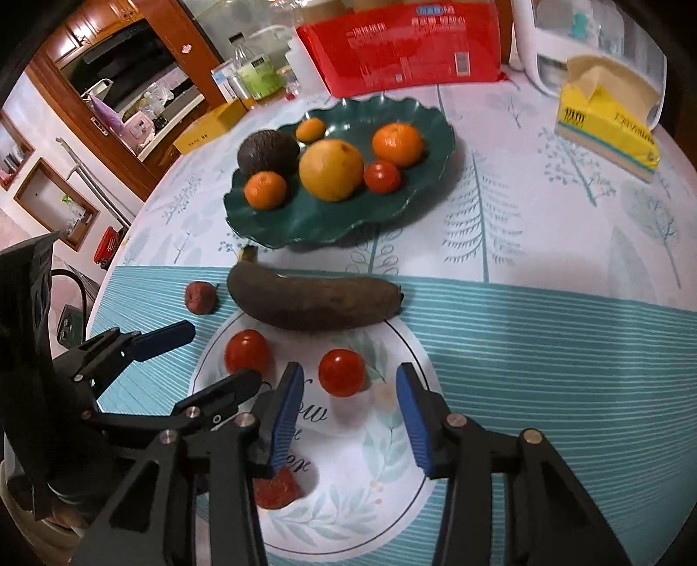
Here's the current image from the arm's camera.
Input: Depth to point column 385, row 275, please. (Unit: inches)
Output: 7.1 inches
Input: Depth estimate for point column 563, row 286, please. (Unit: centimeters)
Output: 13.5 centimeters
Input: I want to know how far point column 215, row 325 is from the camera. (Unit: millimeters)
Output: 212 millimeters
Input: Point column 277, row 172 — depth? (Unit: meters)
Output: 0.240 meters
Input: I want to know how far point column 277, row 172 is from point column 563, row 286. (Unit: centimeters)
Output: 26.7 centimeters
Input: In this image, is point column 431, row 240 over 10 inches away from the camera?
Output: No
